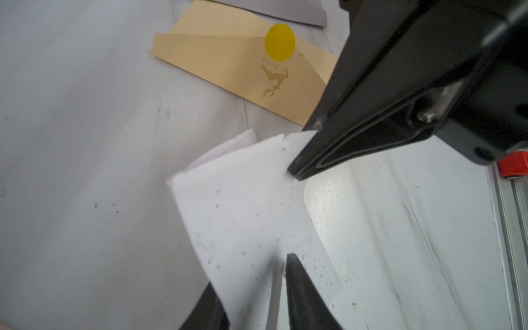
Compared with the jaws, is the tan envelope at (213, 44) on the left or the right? left
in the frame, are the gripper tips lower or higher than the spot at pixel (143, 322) higher
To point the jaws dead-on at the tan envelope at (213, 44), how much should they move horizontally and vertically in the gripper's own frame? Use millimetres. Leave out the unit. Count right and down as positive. [-49, -102]
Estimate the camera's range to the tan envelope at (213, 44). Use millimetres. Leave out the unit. 189
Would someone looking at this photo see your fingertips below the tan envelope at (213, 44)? yes
